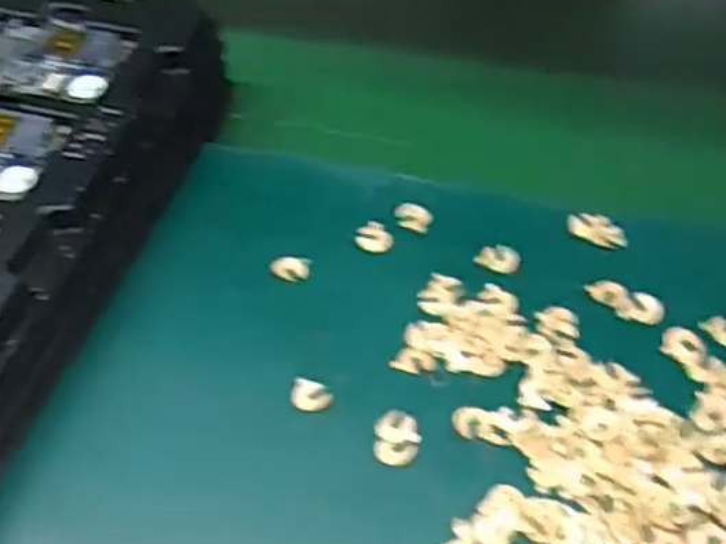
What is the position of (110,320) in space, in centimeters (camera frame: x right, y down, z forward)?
(-14.3, 2.7, 46.9)

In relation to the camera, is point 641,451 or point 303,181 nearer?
point 641,451

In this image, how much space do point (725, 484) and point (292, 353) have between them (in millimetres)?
220

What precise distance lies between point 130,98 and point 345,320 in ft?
0.588

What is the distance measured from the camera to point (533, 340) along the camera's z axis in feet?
1.485

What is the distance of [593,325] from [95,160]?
28.2cm

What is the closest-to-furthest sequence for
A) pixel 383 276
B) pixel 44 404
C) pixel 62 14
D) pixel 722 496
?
1. pixel 722 496
2. pixel 44 404
3. pixel 383 276
4. pixel 62 14

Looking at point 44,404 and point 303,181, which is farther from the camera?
point 303,181

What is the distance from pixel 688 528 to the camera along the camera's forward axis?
0.386 metres

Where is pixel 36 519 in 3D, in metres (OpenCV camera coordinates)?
(-0.161, 0.123, 0.400)

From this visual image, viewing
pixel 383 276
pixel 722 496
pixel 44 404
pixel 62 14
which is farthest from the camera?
pixel 62 14

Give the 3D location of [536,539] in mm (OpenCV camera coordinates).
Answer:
(79, 121, 384)

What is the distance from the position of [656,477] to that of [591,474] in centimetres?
2.9

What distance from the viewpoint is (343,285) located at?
0.481 m

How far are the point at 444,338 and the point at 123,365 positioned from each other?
0.573 feet

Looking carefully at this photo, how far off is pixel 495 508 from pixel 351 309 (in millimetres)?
137

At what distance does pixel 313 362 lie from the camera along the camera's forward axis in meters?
0.454

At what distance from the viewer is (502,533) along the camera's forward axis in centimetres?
38.5

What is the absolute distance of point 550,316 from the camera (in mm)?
460

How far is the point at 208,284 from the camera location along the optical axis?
0.484 m

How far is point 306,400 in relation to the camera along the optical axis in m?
0.435

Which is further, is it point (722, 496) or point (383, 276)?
point (383, 276)

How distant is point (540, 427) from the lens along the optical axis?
41.9 cm
